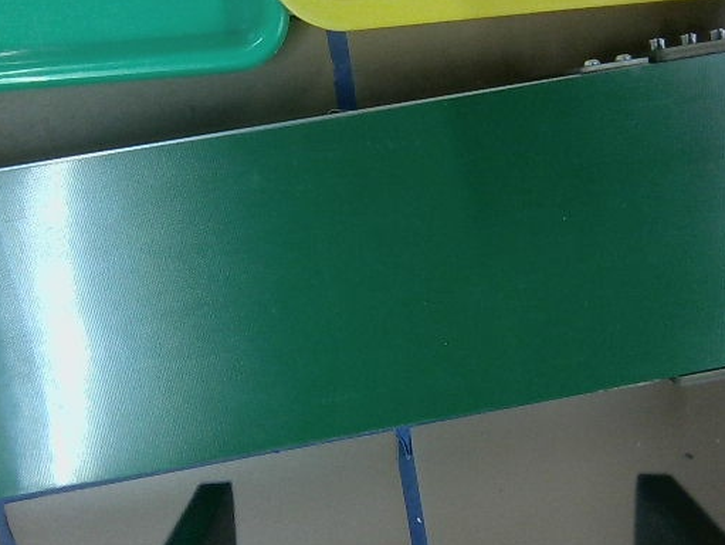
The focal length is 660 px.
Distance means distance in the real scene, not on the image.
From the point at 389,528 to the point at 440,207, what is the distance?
0.221 metres

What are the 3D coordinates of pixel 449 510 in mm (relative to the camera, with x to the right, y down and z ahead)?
(53, 147, 410)

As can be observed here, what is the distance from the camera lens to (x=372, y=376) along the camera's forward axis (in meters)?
0.313

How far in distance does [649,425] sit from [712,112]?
20.1 cm

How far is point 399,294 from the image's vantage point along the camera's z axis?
11.98 inches

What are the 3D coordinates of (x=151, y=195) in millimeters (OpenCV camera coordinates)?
(-92, -34, 290)

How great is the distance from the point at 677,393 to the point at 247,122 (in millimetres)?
299

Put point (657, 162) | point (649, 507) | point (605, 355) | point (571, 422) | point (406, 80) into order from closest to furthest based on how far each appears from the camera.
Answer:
1. point (649, 507)
2. point (657, 162)
3. point (605, 355)
4. point (406, 80)
5. point (571, 422)

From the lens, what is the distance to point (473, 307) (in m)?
0.307

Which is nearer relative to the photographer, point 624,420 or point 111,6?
point 111,6

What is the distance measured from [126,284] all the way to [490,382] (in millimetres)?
174

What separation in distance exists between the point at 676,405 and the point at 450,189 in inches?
8.67

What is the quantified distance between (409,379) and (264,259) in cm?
8.9

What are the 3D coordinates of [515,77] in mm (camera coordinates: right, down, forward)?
(82, -104, 349)

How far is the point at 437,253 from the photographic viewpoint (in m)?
0.300

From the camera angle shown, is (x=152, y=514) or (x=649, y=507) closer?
(x=649, y=507)

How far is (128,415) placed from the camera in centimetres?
31.3

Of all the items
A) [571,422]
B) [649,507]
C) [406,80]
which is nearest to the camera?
[649,507]

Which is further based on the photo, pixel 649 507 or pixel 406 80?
pixel 406 80

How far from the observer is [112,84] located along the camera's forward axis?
0.341 meters

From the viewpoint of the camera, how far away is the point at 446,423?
39.5 cm

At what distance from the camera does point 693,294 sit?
0.309 meters

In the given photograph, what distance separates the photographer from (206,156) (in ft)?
0.940
